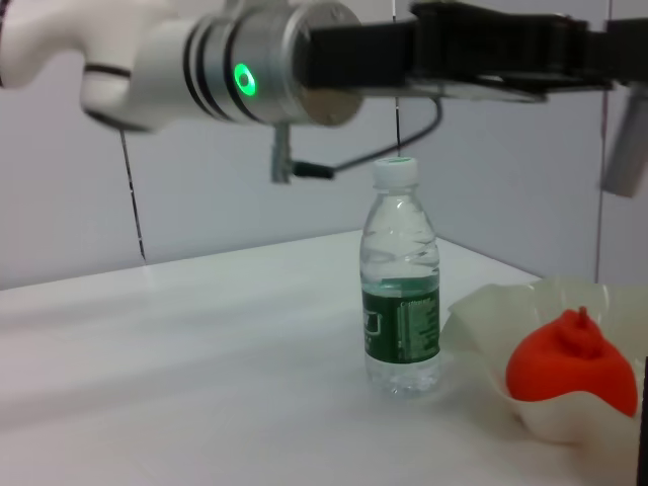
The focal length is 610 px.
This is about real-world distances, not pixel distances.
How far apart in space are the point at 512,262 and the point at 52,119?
601mm

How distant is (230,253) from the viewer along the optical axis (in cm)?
87.6

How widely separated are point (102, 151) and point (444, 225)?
476mm

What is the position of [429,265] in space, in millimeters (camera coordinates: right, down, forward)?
(73, 16, 449)

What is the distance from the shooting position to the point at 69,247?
82.5 centimetres

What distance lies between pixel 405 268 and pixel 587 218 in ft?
0.91

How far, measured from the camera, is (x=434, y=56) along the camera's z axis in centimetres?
28.9

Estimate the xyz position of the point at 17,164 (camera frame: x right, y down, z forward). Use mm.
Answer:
(-394, -101, 780)

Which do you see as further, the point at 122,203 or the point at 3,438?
the point at 122,203

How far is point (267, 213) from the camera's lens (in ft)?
2.99

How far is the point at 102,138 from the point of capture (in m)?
0.81

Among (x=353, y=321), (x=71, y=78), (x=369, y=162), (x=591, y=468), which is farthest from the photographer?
(x=369, y=162)

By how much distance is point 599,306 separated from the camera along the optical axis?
0.52 meters

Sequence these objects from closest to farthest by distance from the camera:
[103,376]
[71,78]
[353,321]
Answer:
[103,376] < [353,321] < [71,78]

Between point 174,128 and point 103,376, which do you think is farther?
point 174,128

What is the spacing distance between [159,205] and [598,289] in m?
0.58

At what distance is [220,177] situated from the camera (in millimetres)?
873

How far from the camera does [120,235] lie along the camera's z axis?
0.84 metres

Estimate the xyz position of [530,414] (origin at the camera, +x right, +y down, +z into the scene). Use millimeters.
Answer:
(120, 103, 373)

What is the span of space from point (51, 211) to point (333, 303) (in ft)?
1.34

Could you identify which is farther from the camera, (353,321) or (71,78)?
(71,78)

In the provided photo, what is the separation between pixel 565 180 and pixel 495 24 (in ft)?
1.30

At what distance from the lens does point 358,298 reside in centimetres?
67.6
